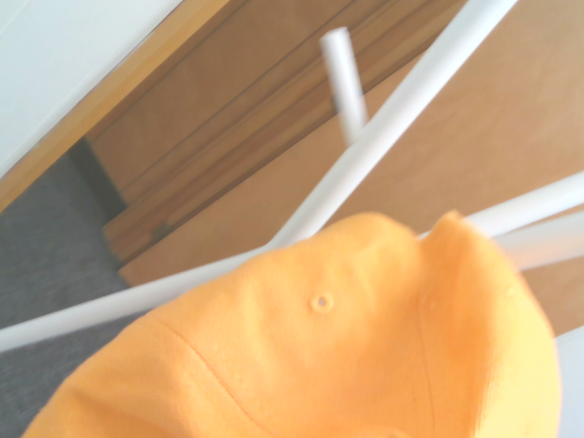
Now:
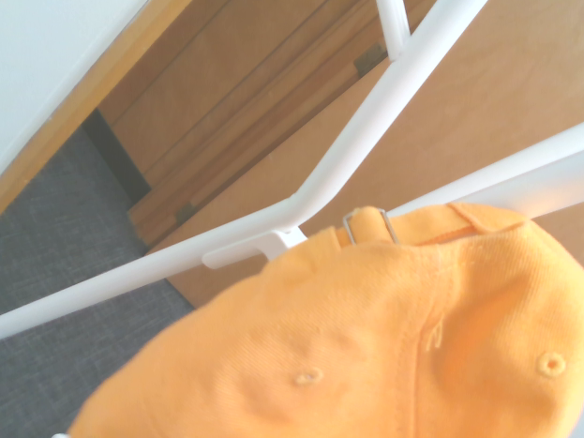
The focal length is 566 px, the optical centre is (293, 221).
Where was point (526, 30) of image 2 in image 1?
[494, 78]
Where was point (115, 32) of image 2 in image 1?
[105, 70]
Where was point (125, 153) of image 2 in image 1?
[104, 169]
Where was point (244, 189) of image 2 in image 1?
[220, 212]
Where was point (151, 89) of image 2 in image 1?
[134, 108]
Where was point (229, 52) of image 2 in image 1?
[212, 79]
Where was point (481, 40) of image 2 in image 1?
[452, 85]
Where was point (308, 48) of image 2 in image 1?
[290, 80]
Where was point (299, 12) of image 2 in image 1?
[282, 45]
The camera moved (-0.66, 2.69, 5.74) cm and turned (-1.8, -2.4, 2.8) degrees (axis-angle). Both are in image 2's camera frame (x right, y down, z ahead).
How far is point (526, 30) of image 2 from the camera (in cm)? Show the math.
Same point in image 1: (494, 78)
Lens distortion: small
Corrected for the turn = (494, 78) rotated by (1.8, 2.4, -2.8) degrees = (515, 46)
Shift in y = 46 - 30 = 16 px
Pixels from centre = 46 - 221 = -175 px
Depth = (focal length × move down - pixels from centre × move ahead) / shift = (566 × 2.69 - (-175) × 5.74) / 16 = (1522.54 - (-1004.5)) / 16 = 2527.04 / 16 = 157.9 cm
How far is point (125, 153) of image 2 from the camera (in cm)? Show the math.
Same point in image 1: (104, 169)
Lens distortion: small
Corrected for the turn = (104, 169) rotated by (1.8, 2.4, -2.8) degrees = (127, 160)
Shift in y = 160 - 153 = 7 px, too small to triangulate
Estimated depth ≈ 249.8 cm
